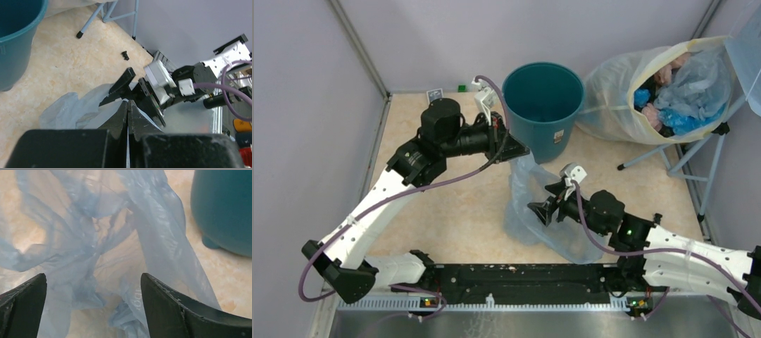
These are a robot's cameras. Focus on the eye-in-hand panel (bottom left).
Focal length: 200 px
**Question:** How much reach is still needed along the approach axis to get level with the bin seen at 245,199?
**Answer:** Roughly 105 mm.

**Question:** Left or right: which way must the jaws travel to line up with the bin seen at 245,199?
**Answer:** Right for the bin seen at 245,199.

